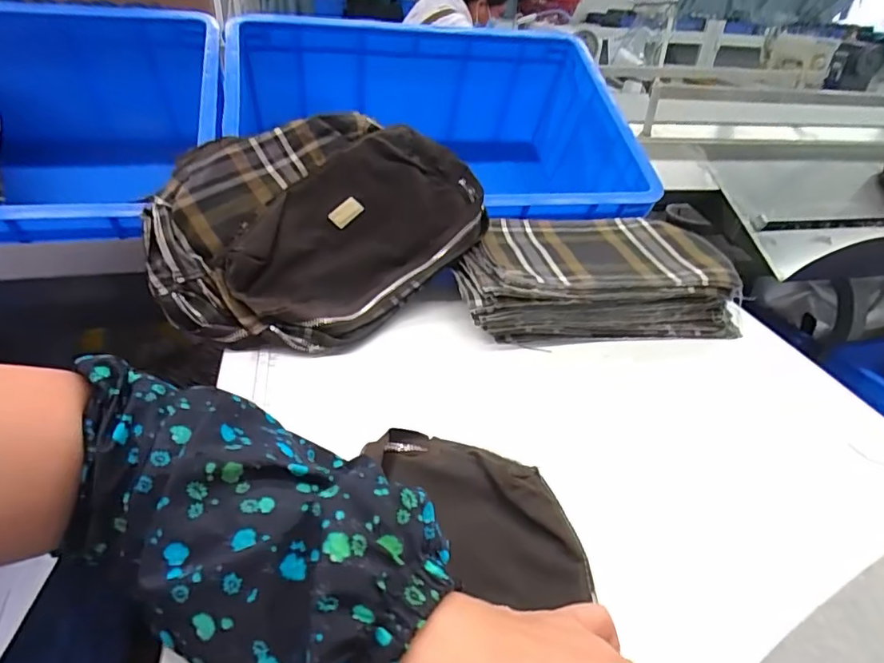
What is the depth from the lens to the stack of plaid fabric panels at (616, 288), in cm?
56.3
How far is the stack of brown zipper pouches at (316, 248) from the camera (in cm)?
52.1
